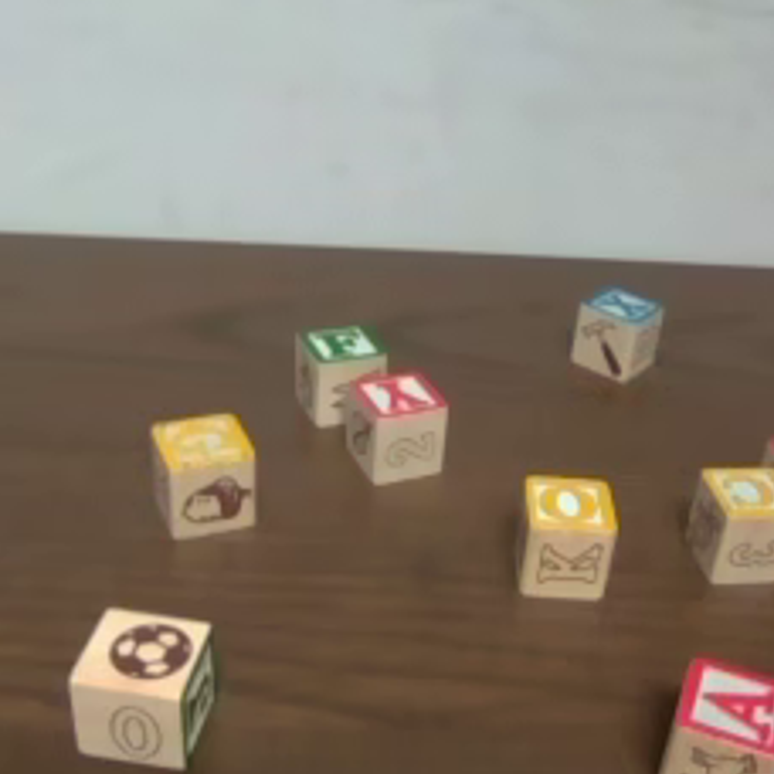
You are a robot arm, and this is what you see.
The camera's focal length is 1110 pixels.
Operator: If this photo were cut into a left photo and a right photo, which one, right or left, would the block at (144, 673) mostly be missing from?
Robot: right
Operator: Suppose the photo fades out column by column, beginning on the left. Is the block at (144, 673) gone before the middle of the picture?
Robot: yes
